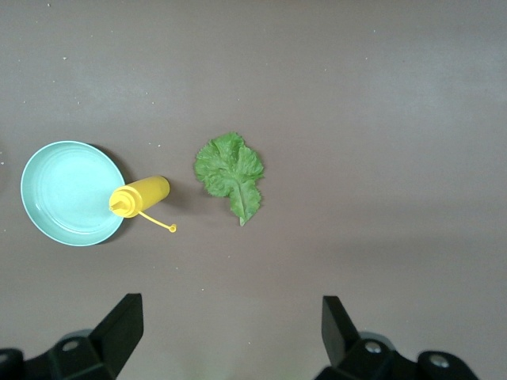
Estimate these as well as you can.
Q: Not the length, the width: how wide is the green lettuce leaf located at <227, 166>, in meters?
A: About 0.141m, judging by the image.
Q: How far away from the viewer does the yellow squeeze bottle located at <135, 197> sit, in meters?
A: The yellow squeeze bottle located at <135, 197> sits about 0.435m away.
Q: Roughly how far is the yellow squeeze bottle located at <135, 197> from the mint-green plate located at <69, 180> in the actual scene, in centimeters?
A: It comes to 23.1cm.
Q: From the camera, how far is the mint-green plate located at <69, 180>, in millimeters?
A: That's 576mm.
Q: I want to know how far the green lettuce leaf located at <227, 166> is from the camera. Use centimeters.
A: It's 55.7cm away.
